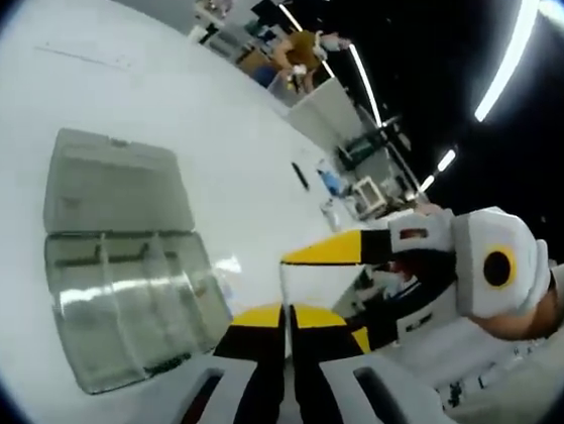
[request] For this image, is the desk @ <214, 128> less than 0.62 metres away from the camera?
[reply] Yes
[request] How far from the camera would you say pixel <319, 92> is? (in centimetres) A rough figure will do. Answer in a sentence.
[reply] Pixel <319, 92> appears at a camera distance of 100 centimetres.
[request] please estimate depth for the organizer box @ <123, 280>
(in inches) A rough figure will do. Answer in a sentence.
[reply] Looking through the camera, the organizer box @ <123, 280> is about 6 inches away.
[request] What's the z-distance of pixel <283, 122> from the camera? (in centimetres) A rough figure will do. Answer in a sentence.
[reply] Relative to the camera, pixel <283, 122> sits at a depth of 104 centimetres.
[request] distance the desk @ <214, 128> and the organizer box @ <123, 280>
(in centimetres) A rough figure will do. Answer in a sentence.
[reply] The actual distance between the desk @ <214, 128> and the organizer box @ <123, 280> is close to 39 centimetres.
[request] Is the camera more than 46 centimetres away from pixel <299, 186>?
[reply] Yes
